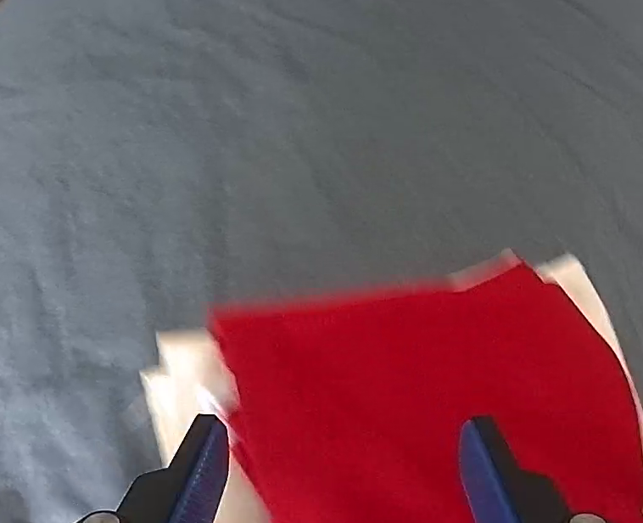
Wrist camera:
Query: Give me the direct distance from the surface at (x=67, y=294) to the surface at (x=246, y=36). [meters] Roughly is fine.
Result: Around 0.38 m.
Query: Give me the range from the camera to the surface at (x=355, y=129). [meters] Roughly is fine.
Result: It's about 0.49 m away.
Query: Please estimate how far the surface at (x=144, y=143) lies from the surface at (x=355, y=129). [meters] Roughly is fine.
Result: 0.20 m or so.
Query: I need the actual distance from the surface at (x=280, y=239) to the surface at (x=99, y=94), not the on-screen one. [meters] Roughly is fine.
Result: roughly 0.29 m
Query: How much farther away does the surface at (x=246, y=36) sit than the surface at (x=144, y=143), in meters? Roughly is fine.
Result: It's 0.12 m farther away.
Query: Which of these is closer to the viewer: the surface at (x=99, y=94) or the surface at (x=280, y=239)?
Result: The surface at (x=280, y=239) sits closer.
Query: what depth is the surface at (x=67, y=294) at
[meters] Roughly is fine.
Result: Roughly 0.37 m from the viewpoint.
